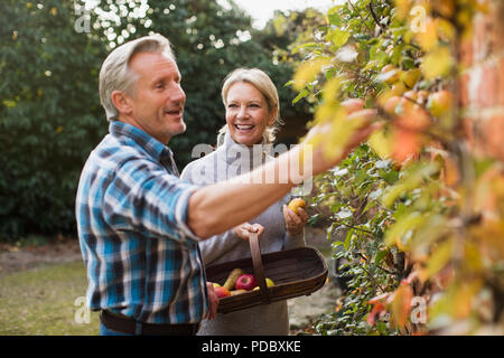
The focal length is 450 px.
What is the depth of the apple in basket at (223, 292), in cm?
207.8
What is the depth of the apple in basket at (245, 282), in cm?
221.7
